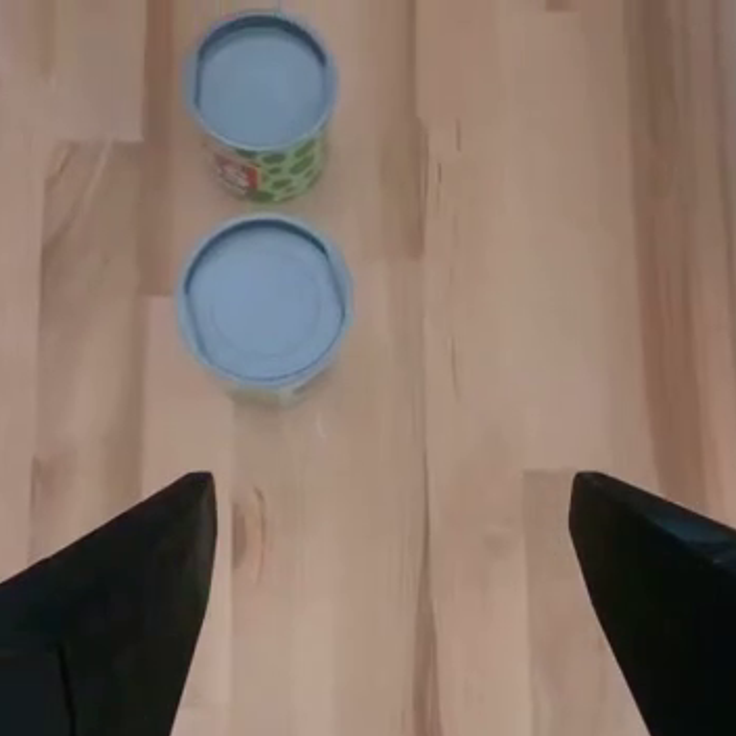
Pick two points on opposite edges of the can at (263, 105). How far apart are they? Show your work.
True size ≈ 6.0 cm
Edge pixels: (204, 129), (337, 77)
Size in the image = √((337 - 204)² + (129 - 77)²) = 143 px
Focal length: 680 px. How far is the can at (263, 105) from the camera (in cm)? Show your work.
Distance from the camera = focal length · true size / size in the image = 680 · 6.0 / 143 = 28.5 cm
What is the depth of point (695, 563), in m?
0.076
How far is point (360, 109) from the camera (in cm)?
34.6
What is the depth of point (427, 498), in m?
0.328
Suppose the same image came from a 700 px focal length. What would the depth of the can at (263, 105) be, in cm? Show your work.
Distance from the camera = focal length · true size / size in the image = 700 · 6.0 / 143 = 29.4 cm
